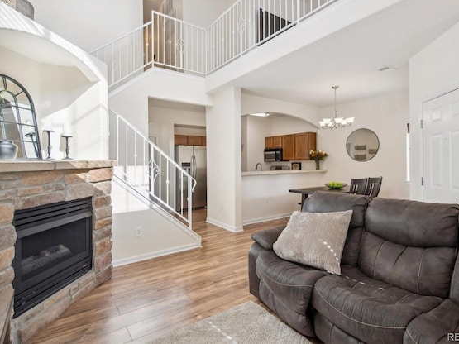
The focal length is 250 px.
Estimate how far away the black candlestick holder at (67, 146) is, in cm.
255.8
